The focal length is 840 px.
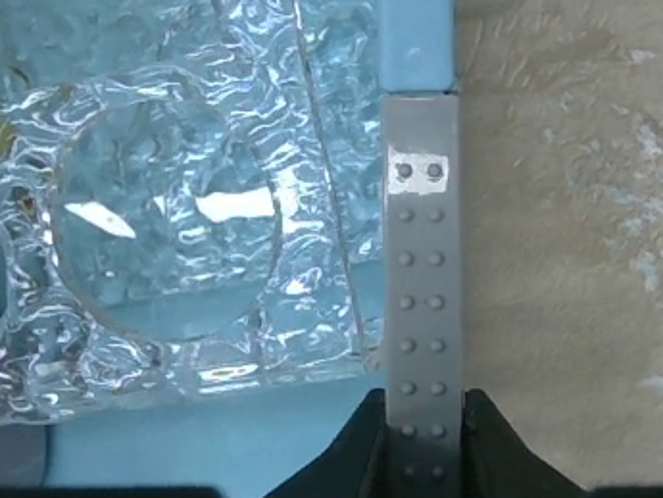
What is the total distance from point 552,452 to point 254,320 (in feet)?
0.34

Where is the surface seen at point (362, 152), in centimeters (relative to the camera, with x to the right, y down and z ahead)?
(0.8, -2.3, 19.5)

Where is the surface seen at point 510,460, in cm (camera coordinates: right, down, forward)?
(2.2, 2.6, 10.3)

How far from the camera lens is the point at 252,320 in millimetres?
134

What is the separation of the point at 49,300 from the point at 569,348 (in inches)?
4.69

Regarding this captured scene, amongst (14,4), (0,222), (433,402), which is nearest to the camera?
(433,402)

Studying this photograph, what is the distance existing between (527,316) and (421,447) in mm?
96

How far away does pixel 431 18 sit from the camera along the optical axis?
114 mm

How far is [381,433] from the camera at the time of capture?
115 mm

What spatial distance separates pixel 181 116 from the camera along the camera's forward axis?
14.1 centimetres

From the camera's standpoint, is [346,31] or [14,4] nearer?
[346,31]

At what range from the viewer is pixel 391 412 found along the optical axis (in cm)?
11.5

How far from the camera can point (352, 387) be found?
21.8 centimetres

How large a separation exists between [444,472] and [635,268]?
0.335 ft

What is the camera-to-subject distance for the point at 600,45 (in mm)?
187

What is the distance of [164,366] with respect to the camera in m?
0.14

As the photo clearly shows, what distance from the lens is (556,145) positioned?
0.19m

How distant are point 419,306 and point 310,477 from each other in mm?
30

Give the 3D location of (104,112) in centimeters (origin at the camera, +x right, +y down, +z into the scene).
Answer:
(-3.6, -2.2, 13.7)

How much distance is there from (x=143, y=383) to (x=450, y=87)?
69 mm

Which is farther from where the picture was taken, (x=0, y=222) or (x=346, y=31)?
(x=346, y=31)

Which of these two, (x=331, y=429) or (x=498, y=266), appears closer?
(x=498, y=266)

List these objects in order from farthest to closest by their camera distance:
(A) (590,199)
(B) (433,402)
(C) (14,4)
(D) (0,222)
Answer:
1. (C) (14,4)
2. (A) (590,199)
3. (D) (0,222)
4. (B) (433,402)
